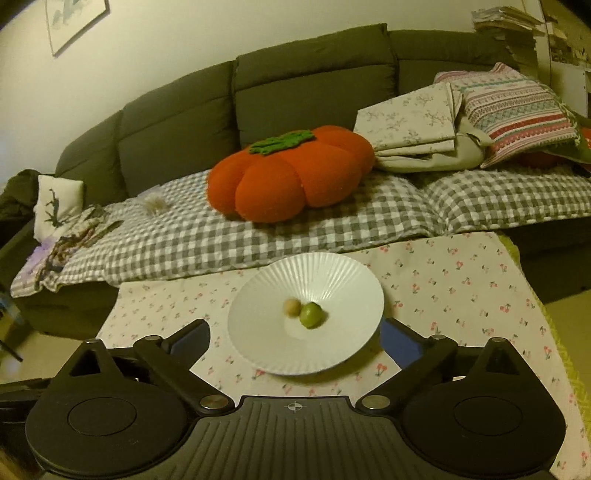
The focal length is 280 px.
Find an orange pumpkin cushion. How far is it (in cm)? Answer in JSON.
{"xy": [267, 182], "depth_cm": 47.4}
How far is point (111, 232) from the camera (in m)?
0.770
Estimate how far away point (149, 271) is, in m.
0.560
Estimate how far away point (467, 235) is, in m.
0.417
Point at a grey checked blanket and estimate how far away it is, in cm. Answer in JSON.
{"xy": [189, 240], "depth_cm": 55.6}
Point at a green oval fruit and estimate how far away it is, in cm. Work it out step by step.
Location: (310, 315)
Opposite edges: (301, 322), (320, 306)
Size in the image = sqrt((320 - 301)**2 + (322 - 306)**2) = 25 px
True size ~ 3.4 cm
Distance from the camera = focal length * true size / size in the image = 280 * 3.4 / 25 = 38.1 cm
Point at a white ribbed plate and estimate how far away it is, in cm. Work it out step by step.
Location: (273, 340)
Opposite edges: (228, 333), (383, 294)
Size in the image = sqrt((383 - 228)**2 + (333 - 294)**2) = 160 px
True size ~ 21.4 cm
Distance from the camera = focal length * true size / size in the image = 280 * 21.4 / 160 = 37.5 cm
